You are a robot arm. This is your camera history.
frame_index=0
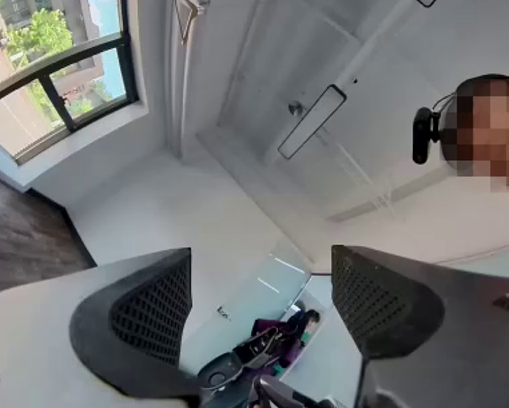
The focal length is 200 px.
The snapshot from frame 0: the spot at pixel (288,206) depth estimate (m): 3.3
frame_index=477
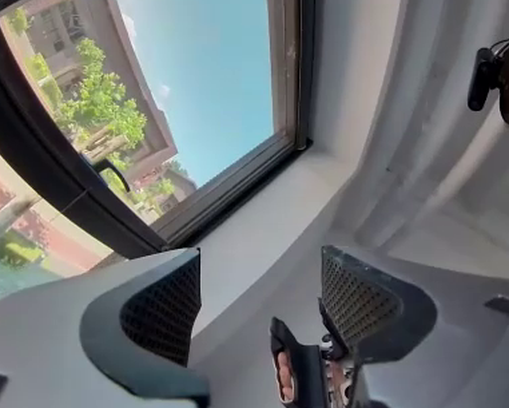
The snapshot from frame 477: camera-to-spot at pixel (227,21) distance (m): 0.4
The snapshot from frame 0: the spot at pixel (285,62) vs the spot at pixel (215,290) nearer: spot at pixel (285,62)
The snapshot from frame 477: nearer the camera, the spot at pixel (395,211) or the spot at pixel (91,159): spot at pixel (91,159)
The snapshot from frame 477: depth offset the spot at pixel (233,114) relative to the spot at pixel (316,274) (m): -0.9
